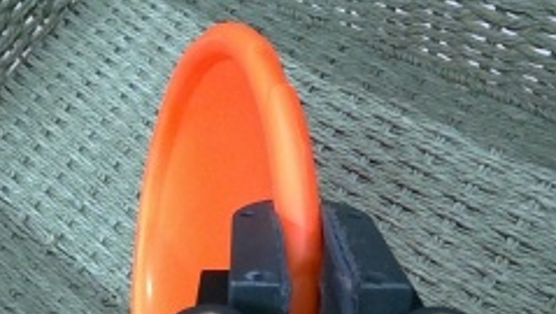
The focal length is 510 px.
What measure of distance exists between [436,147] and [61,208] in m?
0.21

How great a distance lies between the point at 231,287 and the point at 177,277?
13.4 cm

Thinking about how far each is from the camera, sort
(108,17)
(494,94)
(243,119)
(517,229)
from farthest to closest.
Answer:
(108,17) → (494,94) → (517,229) → (243,119)

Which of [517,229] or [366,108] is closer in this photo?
[517,229]

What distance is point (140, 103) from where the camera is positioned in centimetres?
30.9

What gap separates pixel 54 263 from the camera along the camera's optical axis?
0.27 metres

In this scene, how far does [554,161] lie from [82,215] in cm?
24.7

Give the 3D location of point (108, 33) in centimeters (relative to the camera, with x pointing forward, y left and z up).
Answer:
(34.0, 11.4, 8.2)

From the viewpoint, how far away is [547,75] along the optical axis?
23.8 centimetres

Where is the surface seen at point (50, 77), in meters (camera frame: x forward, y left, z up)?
(0.332, 0.152, 0.052)

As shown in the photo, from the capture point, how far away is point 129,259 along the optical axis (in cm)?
26.4

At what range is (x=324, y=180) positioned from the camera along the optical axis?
0.26 meters

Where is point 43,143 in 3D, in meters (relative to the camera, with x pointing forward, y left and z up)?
(0.309, 0.147, 0.009)

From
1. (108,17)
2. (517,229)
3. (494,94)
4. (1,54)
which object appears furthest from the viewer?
(108,17)

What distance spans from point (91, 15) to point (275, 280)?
0.33 m

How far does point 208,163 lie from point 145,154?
10.7cm

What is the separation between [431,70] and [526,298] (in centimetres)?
12.6

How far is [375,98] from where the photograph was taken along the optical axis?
0.28 m

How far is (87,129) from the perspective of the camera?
1.010 ft

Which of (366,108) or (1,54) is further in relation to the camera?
(1,54)

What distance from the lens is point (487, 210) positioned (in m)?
0.24

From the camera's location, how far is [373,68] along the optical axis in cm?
28.9

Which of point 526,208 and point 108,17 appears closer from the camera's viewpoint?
point 526,208
